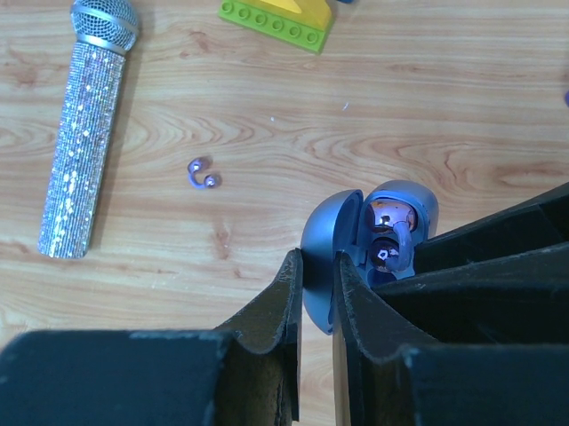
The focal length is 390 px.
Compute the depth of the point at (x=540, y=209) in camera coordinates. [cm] 9.3
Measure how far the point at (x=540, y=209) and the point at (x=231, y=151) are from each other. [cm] 28.4
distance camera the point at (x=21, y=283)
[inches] 16.1
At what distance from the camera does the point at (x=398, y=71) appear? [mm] 310
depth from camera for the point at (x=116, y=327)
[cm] 38.2
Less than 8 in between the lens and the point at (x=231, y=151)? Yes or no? no
